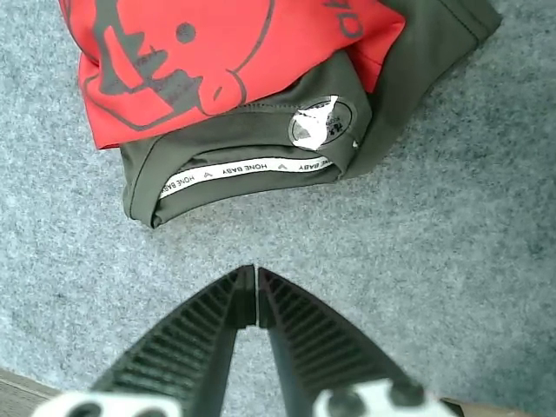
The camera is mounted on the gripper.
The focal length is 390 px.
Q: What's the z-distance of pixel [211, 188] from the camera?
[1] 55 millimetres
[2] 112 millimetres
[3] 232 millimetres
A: 3
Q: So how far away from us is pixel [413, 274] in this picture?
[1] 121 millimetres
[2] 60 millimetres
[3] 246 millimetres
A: 3
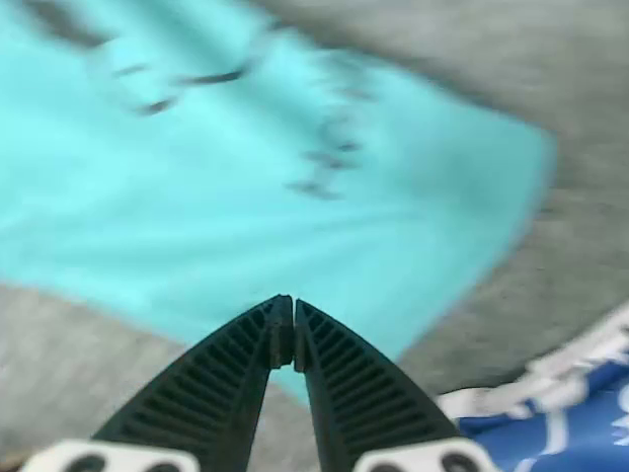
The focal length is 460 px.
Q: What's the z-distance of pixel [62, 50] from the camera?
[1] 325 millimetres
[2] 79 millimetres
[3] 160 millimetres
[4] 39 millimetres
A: 3
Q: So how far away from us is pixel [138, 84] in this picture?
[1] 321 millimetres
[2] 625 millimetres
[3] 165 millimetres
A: 3
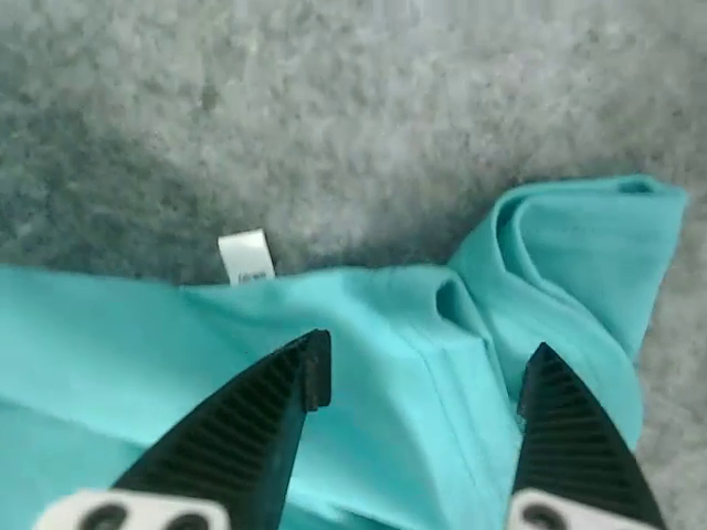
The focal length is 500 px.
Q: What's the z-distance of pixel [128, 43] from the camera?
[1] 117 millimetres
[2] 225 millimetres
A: 1
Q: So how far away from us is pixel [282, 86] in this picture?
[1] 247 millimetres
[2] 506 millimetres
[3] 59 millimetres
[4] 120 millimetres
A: 4
